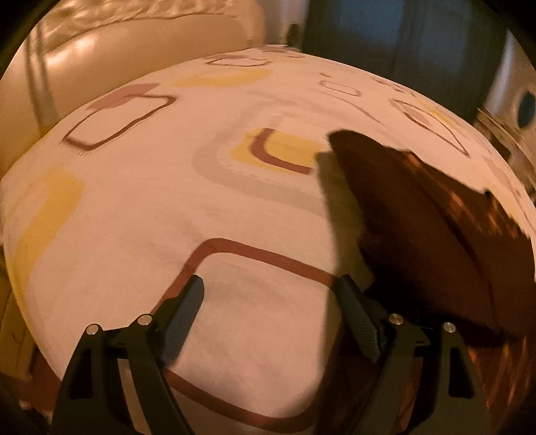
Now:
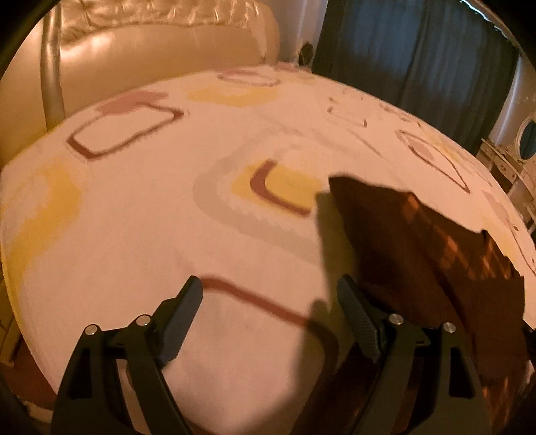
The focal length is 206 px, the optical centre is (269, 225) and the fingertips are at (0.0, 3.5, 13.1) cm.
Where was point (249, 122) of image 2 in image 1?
[242, 98]
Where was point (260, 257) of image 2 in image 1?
[266, 215]
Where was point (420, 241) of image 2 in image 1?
[425, 194]
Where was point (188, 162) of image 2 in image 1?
[186, 138]
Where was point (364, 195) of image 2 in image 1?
[365, 151]
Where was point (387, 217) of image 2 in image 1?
[389, 169]
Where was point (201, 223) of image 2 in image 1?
[204, 190]
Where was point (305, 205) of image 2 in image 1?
[306, 165]
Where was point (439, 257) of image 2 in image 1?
[445, 207]
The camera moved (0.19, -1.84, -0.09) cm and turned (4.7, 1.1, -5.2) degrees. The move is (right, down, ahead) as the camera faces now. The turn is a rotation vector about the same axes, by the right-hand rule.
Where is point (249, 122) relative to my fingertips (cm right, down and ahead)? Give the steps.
Same point in image 1: (242, 98)
Lens distortion: too large to triangulate
Depth ~ 29.9 cm
Right of the camera ~ -3.4 cm
Down from the camera ~ -16.6 cm
From the fingertips = (right, down, depth) - fingertips = (-3.4, -16.6, 29.9) - (0.0, 3.5, 13.1) = (-3.4, -20.1, 16.8) cm
Between the fingers? no
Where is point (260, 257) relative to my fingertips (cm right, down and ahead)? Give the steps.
Same point in image 1: (266, 215)
Lens distortion: small
Without the rotation = (266, 215) rotated by (-4.7, -1.1, 5.2) degrees = (262, 231)
Shift in y = 231 - 257 = -26 px
Pixels from centre = 231 - 225 = 6 px
Depth = (focal length * move down - pixels from centre * move ahead) / shift = (206 * (-1.84) - 6 * (-0.09)) / (-26) = (-379.04 - (-0.54)) / (-26) = -378.5 / (-26) = 14.6 cm
Right of the camera = (x - centre x) * depth / focal length = (260 - 269) * 14.6 / 206 = -0.6 cm
Down from the camera = (y - centre y) * depth / focal length = (257 - 225) * 14.6 / 206 = 2.3 cm
From the fingertips = (right, down, depth) - fingertips = (-0.6, 2.3, 14.6) - (0.0, 3.5, 13.1) = (-0.6, -1.2, 1.5) cm
Between the fingers? no
